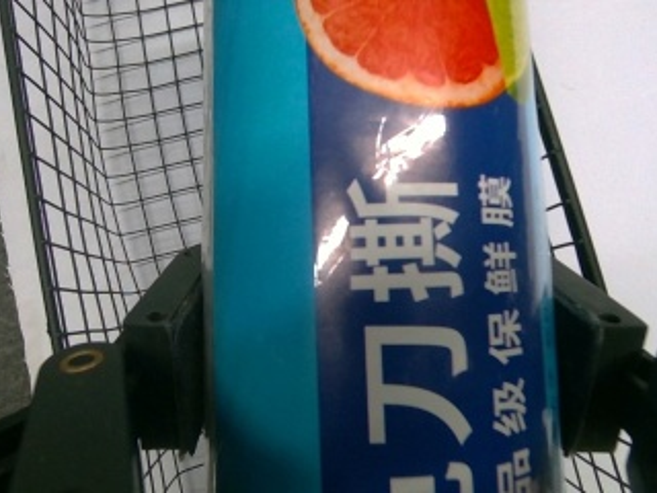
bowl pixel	No bowl in view.
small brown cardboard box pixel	Can't see any small brown cardboard box.
